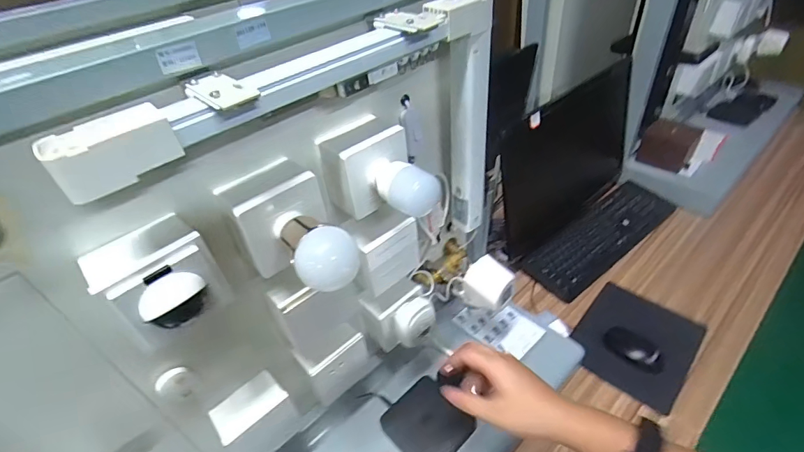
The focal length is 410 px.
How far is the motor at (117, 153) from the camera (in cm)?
29.5
